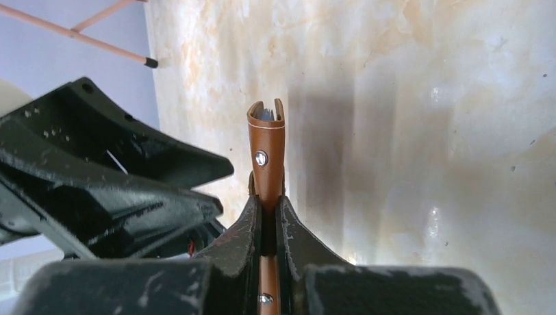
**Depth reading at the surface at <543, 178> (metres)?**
0.094 metres

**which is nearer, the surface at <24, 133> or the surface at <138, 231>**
the surface at <24, 133>

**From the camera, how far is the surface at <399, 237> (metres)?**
0.147 metres

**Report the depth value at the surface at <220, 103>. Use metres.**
0.341 metres

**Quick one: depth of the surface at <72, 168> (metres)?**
0.154 metres

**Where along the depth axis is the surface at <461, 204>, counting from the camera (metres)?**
0.118 metres

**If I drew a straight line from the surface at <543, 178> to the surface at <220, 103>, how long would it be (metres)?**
0.298 metres

